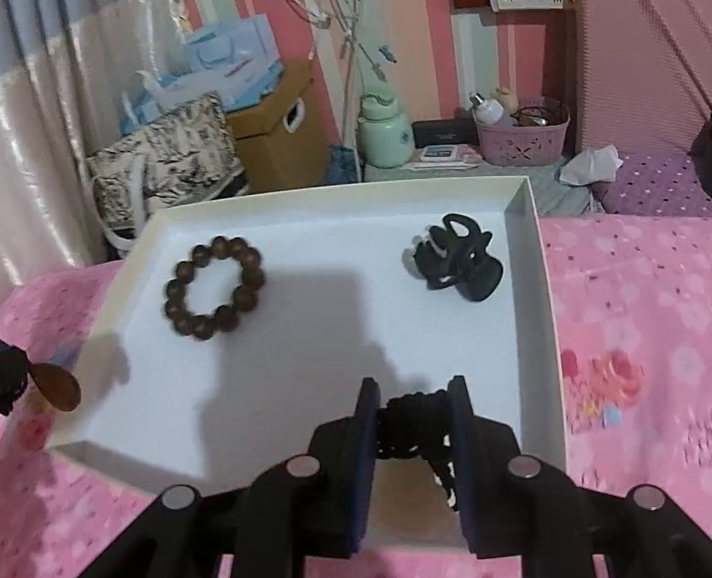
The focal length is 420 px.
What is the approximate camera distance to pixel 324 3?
0.703 metres

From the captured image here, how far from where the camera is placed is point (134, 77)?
692mm

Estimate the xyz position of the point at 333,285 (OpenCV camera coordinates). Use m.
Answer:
(-0.016, -0.002, 0.294)

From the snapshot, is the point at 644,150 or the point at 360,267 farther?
the point at 644,150

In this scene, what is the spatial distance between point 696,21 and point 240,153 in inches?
35.36

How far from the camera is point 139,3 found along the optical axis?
2.153 ft

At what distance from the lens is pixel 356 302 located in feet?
0.918

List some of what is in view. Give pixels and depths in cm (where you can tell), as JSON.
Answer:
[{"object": "black cord", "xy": [415, 422]}, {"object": "green bottle", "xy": [386, 135], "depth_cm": 82.6}, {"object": "lilac basket", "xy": [521, 141], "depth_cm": 75.0}, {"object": "brown disc pendant", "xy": [56, 384]}, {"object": "brown bead bracelet", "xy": [215, 288]}]

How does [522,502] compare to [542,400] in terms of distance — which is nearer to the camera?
[522,502]

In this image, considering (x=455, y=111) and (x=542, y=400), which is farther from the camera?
(x=455, y=111)

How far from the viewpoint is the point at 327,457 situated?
0.275 feet

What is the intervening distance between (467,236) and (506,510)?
20.3cm

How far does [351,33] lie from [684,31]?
670 millimetres

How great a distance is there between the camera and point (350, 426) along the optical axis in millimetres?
92

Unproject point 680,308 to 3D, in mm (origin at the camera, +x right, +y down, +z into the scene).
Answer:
(203, 14, 203)

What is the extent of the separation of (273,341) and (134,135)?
450mm

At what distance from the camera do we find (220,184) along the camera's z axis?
60.5cm

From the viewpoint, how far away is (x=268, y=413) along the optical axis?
0.245 m
